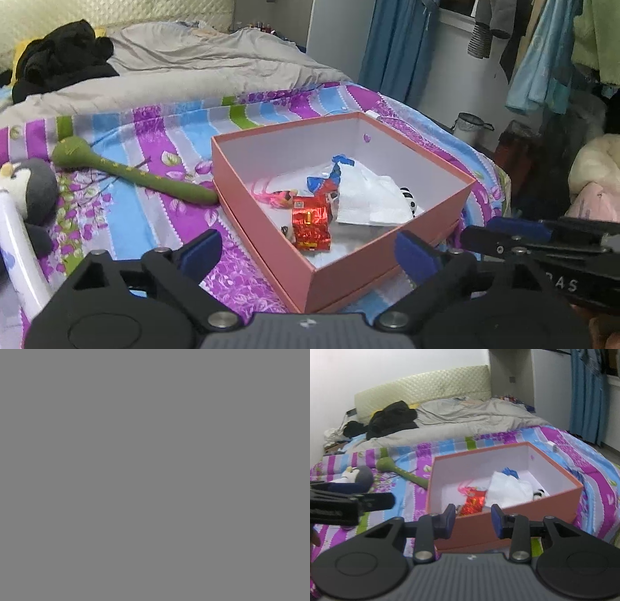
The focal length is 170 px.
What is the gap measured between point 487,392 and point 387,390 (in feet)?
4.30

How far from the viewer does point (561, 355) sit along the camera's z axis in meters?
1.51

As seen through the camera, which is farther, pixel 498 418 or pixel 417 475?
pixel 498 418

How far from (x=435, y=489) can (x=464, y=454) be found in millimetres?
167

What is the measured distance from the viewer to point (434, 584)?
0.154ft

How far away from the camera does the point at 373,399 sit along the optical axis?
5.738 feet

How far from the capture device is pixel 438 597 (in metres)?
0.04

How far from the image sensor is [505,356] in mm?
1827

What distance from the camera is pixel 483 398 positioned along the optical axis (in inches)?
79.98

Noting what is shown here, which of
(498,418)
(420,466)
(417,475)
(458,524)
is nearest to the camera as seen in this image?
(458,524)

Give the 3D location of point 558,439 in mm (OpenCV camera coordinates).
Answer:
(471, -180, 734)

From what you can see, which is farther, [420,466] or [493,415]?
[493,415]

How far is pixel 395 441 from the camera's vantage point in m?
0.86

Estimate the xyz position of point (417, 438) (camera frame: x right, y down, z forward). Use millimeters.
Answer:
(-264, -198, 868)

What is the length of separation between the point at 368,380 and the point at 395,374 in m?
0.39

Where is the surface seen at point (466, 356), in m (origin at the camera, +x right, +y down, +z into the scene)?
(-0.002, -1.569, 1.801)

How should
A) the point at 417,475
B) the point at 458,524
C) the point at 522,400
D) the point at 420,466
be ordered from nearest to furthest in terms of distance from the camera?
the point at 458,524
the point at 417,475
the point at 420,466
the point at 522,400

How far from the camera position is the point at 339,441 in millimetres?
1516

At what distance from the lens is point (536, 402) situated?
180.6 centimetres

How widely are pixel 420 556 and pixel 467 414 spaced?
1180 mm

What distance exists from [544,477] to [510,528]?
1.424ft

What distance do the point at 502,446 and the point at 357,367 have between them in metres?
2.29

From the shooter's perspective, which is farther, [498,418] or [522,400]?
[522,400]
